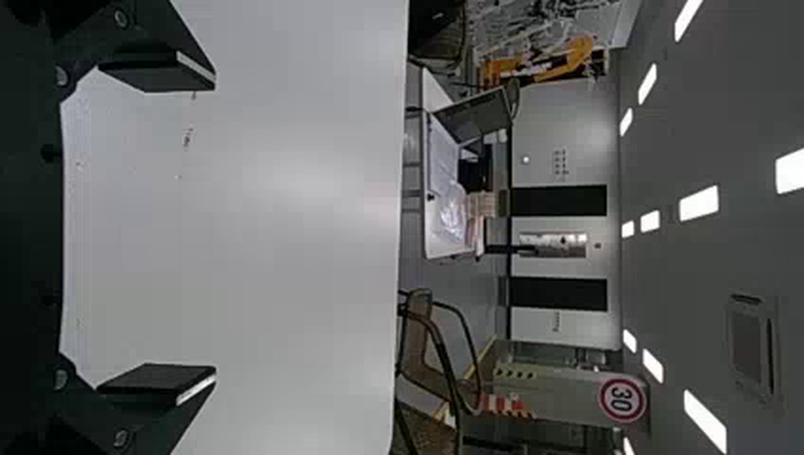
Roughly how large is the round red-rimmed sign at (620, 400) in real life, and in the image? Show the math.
Real span ≈ 43.9 cm
Opposite edges: (600, 400), (645, 400)
Apparent span = 645 - 600 = 45 px
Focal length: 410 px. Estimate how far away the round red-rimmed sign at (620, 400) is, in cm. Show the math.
Depth = focal length · real span / apparent span = 410 · 43.9 / 45 = 400.0 cm
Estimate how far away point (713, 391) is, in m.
4.248
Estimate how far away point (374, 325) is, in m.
0.626
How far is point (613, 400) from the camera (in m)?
4.275
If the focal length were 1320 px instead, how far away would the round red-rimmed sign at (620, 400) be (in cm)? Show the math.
Depth = focal length · real span / apparent span = 1320 · 43.9 / 45 = 1287.7 cm
